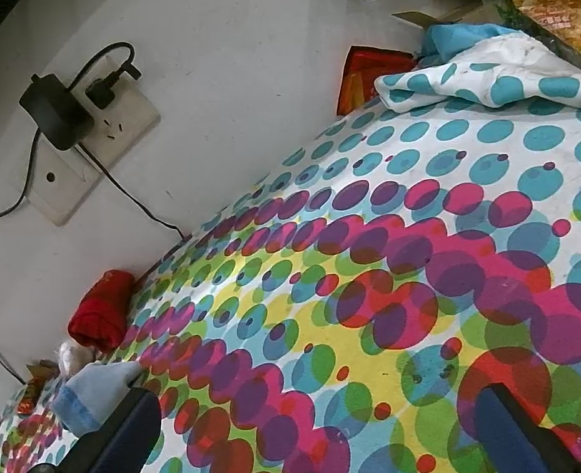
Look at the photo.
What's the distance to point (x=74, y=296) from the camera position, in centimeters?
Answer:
Somewhere near 42.5 centimeters.
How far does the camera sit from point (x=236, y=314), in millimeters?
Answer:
The depth is 244 millimeters.
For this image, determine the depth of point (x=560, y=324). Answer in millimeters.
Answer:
That's 105 millimeters.
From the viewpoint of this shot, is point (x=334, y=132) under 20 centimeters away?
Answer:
no
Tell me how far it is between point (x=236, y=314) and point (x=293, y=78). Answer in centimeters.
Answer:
I'd say 23.0 centimeters.
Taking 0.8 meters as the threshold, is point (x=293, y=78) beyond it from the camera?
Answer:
no
